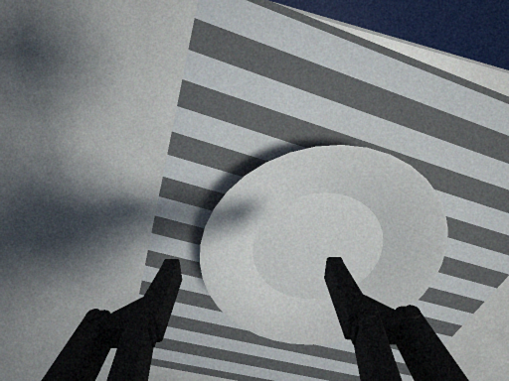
forward gap from the gripper tips along the gripper's pointing direction to the plate near (313, 223) (millimetres) = 81
EE-frame vertical error pixel (245, 168) (millimetres; positive means down) = -18
fingers-to-pixel (216, 272) vertical offset, gripper frame (millimetres; count down as positive) = 63
hand move to pixel (99, 16) (millimetres; count right and down and forward as positive) = (-86, -110, 84)
the plate near (313, 223) side-to-side offset from the jaws (millimetres; count right as positive) = 47
pixel (245, 168) L-R distance from jaws (millimetres; use signs: + is right) = -5
